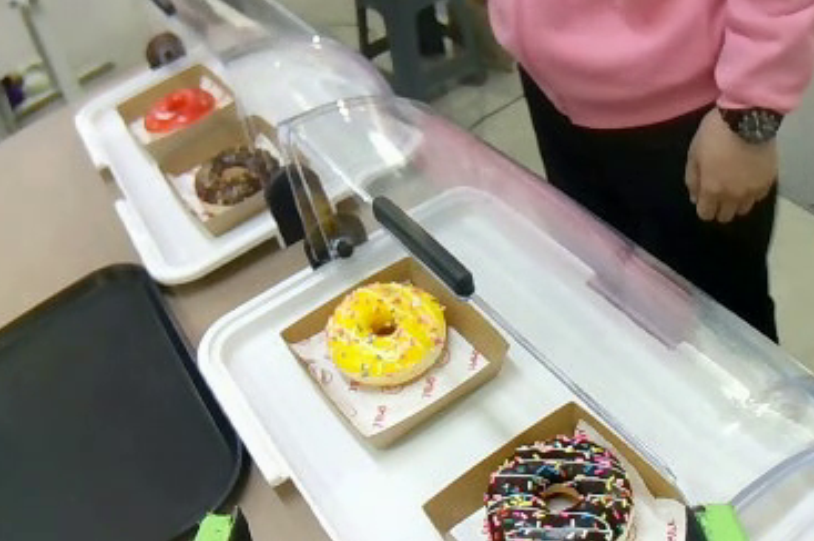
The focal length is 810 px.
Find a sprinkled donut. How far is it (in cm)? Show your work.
Position in the image: (551, 539)
Edge pixels: (487, 526), (630, 487)
Span in pixels = √((630 − 487)² + (526 − 487)²) = 148 px
Actual span ≈ 9.4 cm
Depth = focal length × actual span ÷ span in pixels = 810 × 9.4 ÷ 148 = 51.4 cm
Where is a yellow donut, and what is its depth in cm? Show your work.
Position in the image: (389, 324)
Edge pixels: (327, 334), (444, 334)
Span in pixels = 444 − 327 = 117 px
Actual span ≈ 9.1 cm
Depth = focal length × actual span ÷ span in pixels = 810 × 9.1 ÷ 117 = 63.0 cm
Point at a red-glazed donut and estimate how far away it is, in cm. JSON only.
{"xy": [176, 111], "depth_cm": 94.5}
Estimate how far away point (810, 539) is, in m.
0.480
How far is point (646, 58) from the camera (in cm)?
65.4
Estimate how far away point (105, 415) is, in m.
0.672
